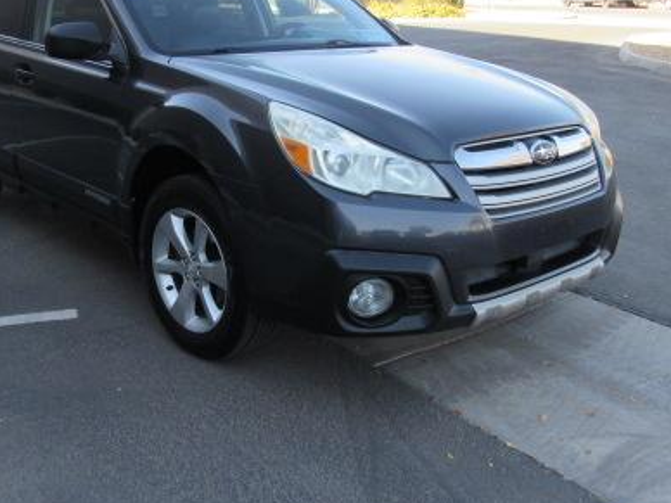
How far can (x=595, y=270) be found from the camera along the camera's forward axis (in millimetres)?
3597

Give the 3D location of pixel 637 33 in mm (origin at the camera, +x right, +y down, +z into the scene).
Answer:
(8594, -6211, 23894)

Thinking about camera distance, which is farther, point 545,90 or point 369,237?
point 545,90

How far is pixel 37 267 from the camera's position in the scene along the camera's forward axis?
4801 mm

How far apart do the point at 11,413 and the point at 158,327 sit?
0.90 m

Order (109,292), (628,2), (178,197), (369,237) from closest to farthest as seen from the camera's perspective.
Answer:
(369,237), (178,197), (109,292), (628,2)

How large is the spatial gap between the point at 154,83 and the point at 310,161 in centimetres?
103

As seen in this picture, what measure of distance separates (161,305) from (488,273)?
1.50 meters

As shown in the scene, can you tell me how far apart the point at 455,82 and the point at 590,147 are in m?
0.65

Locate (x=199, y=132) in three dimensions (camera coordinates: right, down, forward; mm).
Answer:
(-547, -481, 3365)

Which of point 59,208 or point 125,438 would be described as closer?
point 125,438

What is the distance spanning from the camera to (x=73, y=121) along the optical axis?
4.20 meters

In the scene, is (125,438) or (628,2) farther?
(628,2)

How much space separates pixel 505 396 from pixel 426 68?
1.54 metres

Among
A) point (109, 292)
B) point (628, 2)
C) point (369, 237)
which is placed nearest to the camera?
point (369, 237)

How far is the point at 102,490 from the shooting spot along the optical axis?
9.28ft

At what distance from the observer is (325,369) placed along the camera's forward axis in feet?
12.1

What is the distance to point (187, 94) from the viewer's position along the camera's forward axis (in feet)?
11.4

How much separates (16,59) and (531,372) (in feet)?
10.6

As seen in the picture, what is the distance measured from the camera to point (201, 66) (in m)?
3.60

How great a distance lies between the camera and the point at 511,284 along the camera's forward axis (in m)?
3.30

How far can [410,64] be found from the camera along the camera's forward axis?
3.98 meters

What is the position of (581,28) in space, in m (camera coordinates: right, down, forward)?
(7.78, -7.04, 26.42)
